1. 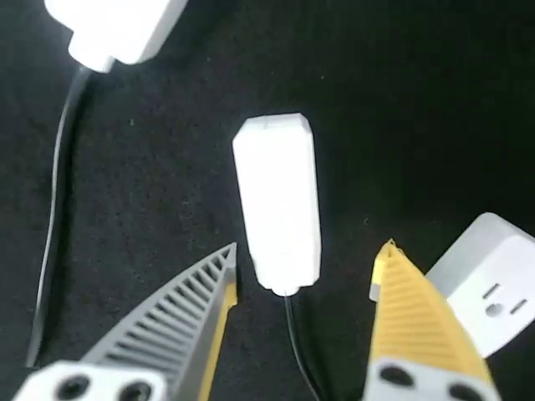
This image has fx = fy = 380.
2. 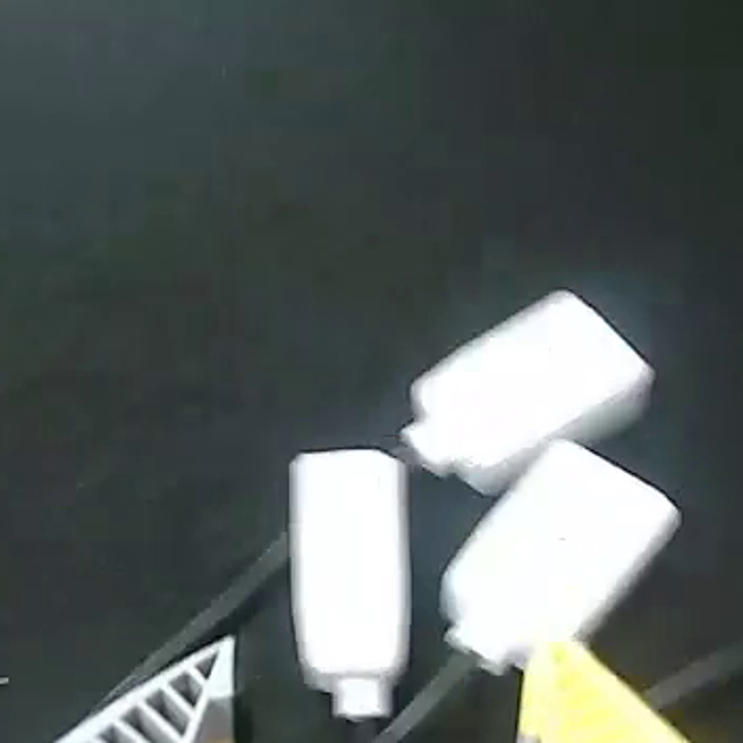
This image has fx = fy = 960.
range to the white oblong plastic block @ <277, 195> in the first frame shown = 10 cm
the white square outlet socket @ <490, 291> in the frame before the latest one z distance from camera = 13 cm
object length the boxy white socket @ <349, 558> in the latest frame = 6 cm
